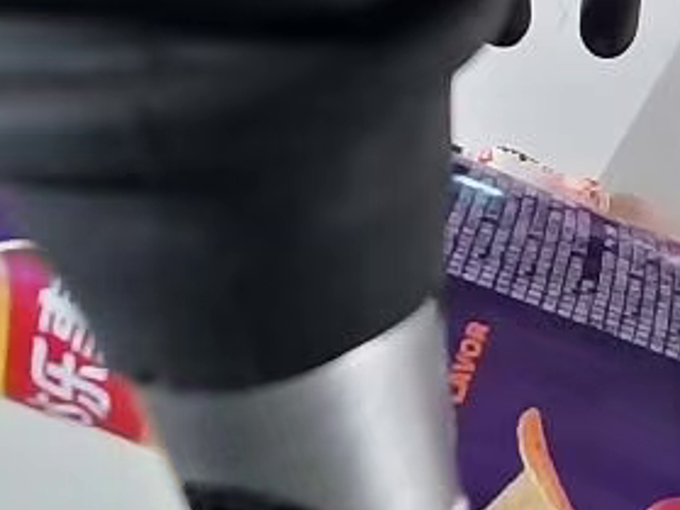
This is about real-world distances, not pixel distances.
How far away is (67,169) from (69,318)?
7.4 cm

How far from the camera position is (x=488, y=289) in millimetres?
120

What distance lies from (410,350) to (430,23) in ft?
0.101

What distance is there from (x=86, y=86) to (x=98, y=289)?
0.018 meters

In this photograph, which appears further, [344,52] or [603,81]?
[603,81]

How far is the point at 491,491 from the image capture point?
12.2 cm

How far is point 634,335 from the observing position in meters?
0.118

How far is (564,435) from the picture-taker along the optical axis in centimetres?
11.7

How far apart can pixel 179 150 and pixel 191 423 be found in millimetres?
28

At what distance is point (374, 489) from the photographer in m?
0.072

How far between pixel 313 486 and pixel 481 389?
0.054m

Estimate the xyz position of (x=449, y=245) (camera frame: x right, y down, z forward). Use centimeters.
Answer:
(1.8, -0.2, 12.3)

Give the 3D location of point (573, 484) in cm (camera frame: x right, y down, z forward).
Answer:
(3.8, 3.7, 11.8)

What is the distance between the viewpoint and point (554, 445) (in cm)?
11.8

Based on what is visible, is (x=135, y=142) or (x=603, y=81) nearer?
(x=135, y=142)

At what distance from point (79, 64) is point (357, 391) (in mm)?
34

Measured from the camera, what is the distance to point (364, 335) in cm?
6.5

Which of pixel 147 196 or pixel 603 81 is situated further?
pixel 603 81

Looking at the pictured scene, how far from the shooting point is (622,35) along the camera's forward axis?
0.171 metres

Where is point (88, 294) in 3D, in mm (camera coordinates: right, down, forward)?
(-19, 3, 65)

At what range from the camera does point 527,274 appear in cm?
12.2
